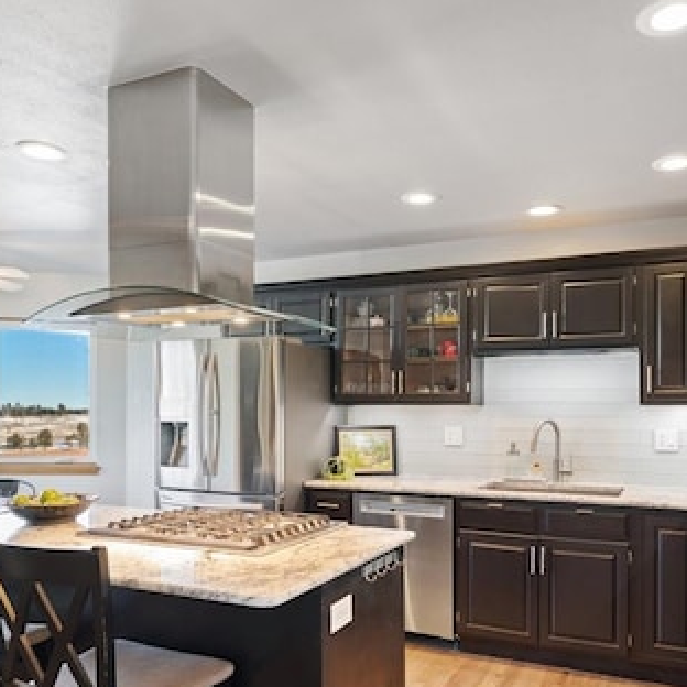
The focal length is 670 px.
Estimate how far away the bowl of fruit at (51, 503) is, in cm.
269.3
